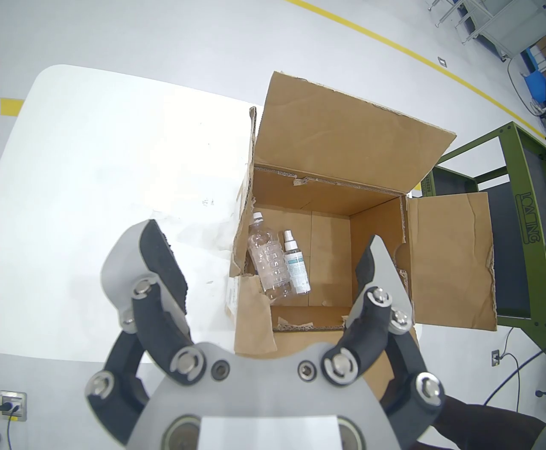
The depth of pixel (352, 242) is 0.508 meters.
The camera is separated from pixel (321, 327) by 0.287 meters.
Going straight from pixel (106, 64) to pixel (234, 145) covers 1.202 meters.
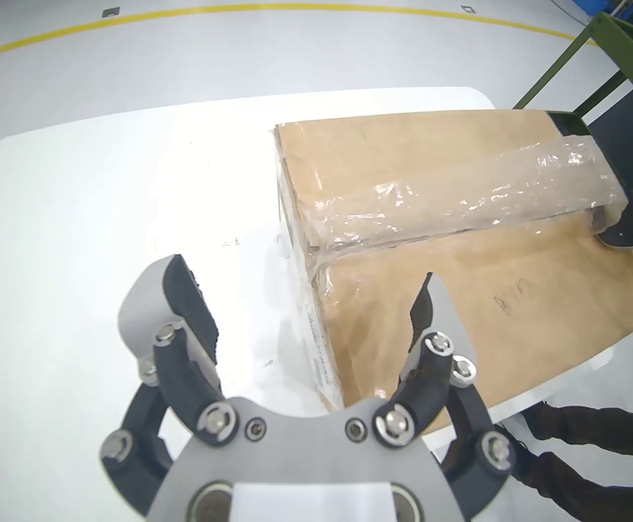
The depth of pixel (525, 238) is 0.183 meters.
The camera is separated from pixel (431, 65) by 1.523 meters.
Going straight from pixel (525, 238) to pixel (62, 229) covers 0.540 meters.
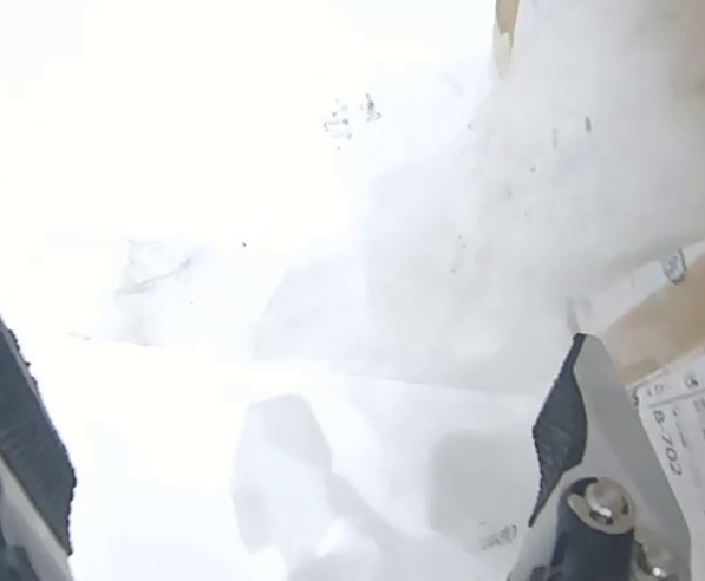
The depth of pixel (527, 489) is 0.191 meters.
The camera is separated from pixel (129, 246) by 0.234 meters.
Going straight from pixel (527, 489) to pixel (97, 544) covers 0.160 meters.
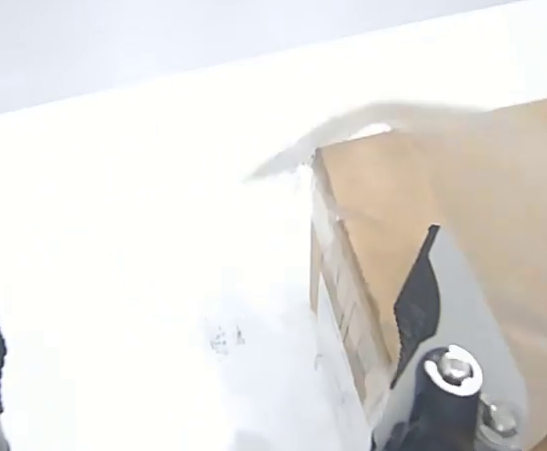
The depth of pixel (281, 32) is 1.442 meters.
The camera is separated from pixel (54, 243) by 0.376 meters.
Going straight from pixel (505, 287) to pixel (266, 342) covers 0.192 meters.
